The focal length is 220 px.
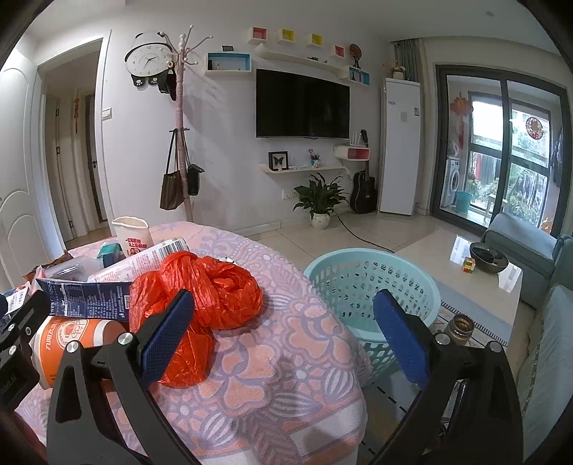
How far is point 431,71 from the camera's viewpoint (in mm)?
1830

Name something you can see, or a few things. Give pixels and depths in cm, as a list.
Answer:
- teal basket [371, 287]: 50.9 cm
- patterned table [286, 375]: 15.4 cm
- crumpled red plastic bag [201, 297]: 17.1 cm

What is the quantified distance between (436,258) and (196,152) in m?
1.816

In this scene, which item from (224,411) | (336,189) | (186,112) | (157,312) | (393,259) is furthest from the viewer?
(336,189)

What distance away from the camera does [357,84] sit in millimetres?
2059

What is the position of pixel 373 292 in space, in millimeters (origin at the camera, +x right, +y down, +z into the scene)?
(219, 150, 509)

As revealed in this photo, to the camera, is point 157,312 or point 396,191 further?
point 396,191

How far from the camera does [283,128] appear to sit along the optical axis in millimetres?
1831

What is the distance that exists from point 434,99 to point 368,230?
79.46 inches

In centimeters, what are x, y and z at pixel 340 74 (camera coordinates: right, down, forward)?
(58.8, -173.2, 190.3)

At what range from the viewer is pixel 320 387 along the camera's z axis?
14.3cm

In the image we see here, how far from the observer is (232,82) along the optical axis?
1500mm

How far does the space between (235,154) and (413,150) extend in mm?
2014

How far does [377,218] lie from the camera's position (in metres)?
2.500

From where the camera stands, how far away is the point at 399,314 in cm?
8.0

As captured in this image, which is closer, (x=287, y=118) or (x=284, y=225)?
(x=287, y=118)

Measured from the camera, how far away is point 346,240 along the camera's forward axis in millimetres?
1998

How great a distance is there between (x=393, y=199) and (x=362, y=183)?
449 mm
